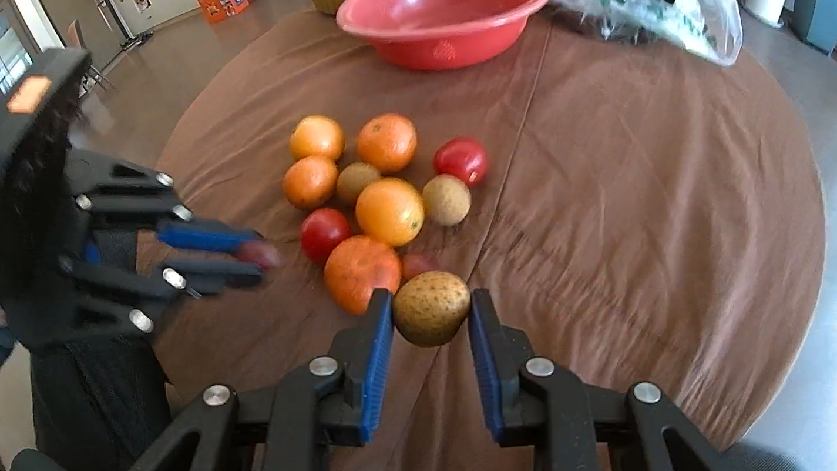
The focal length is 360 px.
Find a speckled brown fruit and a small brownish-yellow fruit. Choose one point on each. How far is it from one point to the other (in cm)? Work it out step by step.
Speckled brown fruit: pixel (358, 175), depth ≈ 21.0 cm
Small brownish-yellow fruit: pixel (433, 305), depth ≈ 11.1 cm
Difference across the image ≈ 6.6 cm
Depth difference = 21.0 - 11.1 = 9.9 cm
Distance = √(difference across the image² + depth difference²) = √(6.6² + 9.9²) = 11.9 cm
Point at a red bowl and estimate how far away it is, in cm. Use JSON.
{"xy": [439, 16], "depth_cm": 35.9}
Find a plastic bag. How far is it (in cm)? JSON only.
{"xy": [703, 19], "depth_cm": 26.4}
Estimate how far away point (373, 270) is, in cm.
16.7
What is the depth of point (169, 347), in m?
0.185
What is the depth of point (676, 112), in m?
0.225
